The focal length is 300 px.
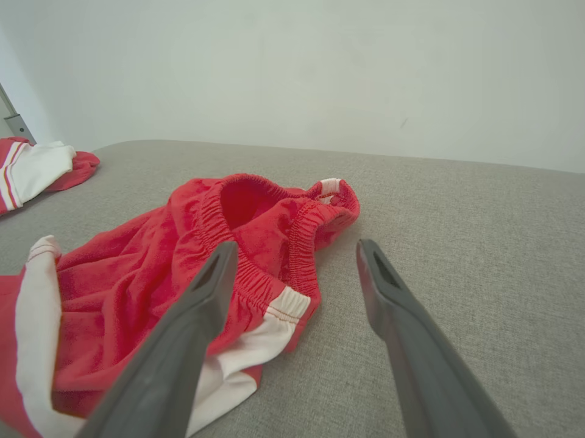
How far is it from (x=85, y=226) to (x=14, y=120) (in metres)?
1.017

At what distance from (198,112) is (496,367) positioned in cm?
75.9

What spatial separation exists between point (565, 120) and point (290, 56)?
1.546ft

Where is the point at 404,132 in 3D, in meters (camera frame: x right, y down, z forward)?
(0.208, -0.159, 0.546)

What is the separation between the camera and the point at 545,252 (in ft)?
0.671

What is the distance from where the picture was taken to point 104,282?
8.56 inches

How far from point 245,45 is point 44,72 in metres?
0.741

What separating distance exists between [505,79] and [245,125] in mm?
499

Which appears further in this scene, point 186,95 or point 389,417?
point 186,95

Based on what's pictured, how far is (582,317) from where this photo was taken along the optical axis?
158 mm

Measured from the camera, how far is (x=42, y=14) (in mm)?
822

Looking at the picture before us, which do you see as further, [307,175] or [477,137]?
[477,137]

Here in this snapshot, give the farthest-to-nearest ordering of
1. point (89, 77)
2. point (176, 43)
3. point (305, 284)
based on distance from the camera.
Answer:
point (89, 77), point (176, 43), point (305, 284)

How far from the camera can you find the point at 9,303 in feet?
0.620

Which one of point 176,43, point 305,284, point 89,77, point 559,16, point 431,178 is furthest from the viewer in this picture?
point 89,77

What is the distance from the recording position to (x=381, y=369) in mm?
156

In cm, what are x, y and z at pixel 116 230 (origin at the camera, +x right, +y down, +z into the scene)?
(-14.2, 1.0, 24.7)

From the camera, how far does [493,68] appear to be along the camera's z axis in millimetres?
442

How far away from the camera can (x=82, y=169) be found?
1.450 feet

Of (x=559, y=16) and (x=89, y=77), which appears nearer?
(x=559, y=16)

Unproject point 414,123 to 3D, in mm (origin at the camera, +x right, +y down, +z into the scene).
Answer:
(219, -172, 530)

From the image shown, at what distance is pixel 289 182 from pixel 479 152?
1.219 ft

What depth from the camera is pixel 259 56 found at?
1.987 feet
